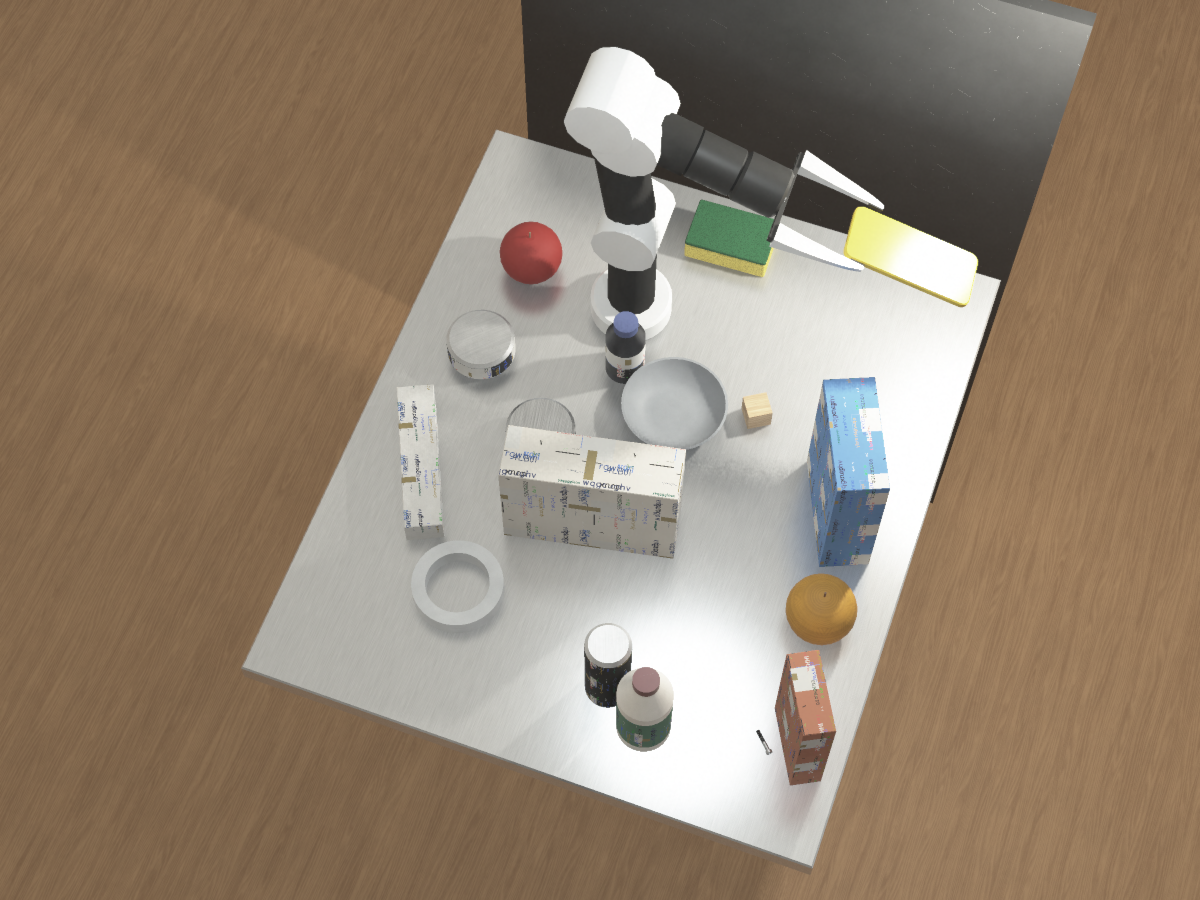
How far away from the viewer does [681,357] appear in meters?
2.52

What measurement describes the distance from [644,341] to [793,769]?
21.97 inches

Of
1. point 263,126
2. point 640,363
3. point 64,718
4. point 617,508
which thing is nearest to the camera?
point 617,508

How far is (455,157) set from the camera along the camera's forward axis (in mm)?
3789

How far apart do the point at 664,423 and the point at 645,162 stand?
39.4 centimetres

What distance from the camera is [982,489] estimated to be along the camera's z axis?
11.396 feet

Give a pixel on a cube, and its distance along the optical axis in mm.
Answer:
(757, 410), 2480 mm

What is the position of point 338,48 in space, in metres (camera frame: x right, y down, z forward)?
(-0.503, -0.772, 3.906)

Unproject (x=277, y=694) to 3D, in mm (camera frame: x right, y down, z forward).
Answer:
(-524, 397, 3302)

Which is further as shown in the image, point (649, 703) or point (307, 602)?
point (307, 602)

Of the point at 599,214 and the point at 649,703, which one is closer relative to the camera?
the point at 649,703

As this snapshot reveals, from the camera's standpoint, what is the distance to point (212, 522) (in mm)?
3444

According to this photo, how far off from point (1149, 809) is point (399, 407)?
147.4 centimetres

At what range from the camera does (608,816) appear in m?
3.21

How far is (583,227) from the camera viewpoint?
2638mm

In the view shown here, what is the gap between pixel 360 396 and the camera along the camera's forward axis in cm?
355.6

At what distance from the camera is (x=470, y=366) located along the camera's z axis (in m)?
2.51

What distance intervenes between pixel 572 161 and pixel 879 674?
109.7cm

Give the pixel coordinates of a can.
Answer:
[606,662]
